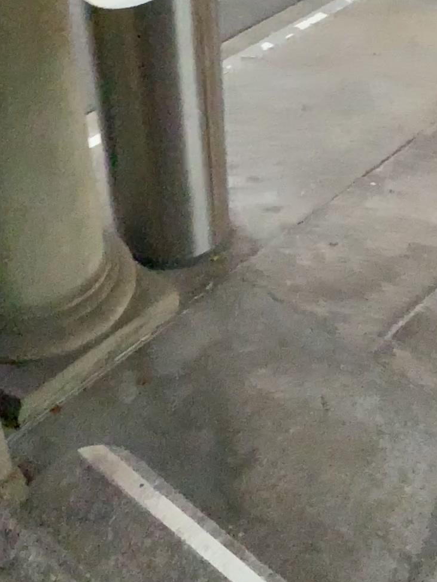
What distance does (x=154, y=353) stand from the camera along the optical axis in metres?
2.71

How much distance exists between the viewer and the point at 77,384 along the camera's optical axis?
259cm

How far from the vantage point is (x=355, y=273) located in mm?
2918

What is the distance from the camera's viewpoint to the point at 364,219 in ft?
10.2

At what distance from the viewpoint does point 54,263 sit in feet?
8.06

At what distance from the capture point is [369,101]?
3.66 meters

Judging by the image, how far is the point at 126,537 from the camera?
6.88 ft

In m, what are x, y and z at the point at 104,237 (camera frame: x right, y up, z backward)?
(-0.31, 0.15, -2.59)

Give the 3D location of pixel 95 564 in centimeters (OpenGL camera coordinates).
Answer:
(-25, -54, -198)

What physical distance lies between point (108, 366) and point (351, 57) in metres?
1.95

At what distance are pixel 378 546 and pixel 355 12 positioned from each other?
2742mm

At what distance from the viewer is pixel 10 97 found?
83.4 inches

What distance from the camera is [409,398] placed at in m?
2.56

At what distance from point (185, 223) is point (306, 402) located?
657 mm

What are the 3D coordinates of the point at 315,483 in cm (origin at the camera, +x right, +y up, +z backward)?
(24, -46, -237)
